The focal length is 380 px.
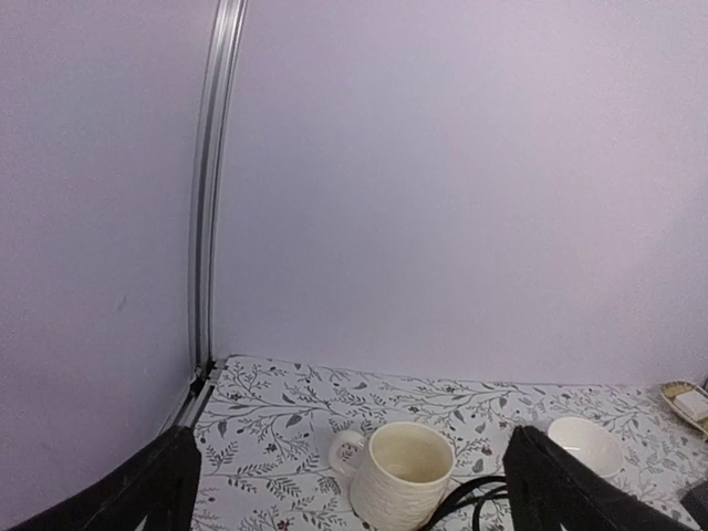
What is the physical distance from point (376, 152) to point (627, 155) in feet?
1.39

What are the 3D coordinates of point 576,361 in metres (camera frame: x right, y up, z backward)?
(0.431, -0.192, -0.616)

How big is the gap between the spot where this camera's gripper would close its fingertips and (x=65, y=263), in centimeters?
25.7

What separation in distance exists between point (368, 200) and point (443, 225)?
0.11 m

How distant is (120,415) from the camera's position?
322mm

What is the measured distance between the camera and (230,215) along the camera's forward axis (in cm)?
52.0

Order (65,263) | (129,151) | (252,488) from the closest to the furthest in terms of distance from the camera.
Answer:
(65,263) < (129,151) < (252,488)

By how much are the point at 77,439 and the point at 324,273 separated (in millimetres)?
392

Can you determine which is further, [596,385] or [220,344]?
[596,385]

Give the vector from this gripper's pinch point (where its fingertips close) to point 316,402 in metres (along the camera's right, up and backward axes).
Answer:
(-0.049, -0.152, -0.423)

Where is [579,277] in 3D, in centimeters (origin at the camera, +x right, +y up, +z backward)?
(38.6, -2.8, -55.9)

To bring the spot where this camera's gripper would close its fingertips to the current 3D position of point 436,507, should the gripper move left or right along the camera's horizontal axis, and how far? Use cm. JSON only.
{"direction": "right", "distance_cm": 9.5}

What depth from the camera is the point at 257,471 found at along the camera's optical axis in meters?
0.38

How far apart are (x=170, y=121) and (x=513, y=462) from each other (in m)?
0.42

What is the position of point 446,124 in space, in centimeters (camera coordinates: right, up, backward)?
(13.1, 18.7, -48.4)

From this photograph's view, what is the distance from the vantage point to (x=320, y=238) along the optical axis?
53.4 cm

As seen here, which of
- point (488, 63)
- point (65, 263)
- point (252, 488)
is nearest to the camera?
point (65, 263)

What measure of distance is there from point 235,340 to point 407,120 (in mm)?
428

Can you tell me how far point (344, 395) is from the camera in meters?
0.54

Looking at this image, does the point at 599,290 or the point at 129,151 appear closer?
the point at 129,151

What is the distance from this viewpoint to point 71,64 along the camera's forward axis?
0.603ft

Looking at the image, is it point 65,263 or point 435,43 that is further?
point 435,43

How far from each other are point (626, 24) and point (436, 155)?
42.0cm

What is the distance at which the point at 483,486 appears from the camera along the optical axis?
15.43 inches

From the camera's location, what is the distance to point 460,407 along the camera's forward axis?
54.5cm

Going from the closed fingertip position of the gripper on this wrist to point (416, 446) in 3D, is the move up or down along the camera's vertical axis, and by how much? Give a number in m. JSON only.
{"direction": "down", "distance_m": 0.147}

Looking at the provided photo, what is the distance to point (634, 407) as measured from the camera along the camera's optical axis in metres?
0.56
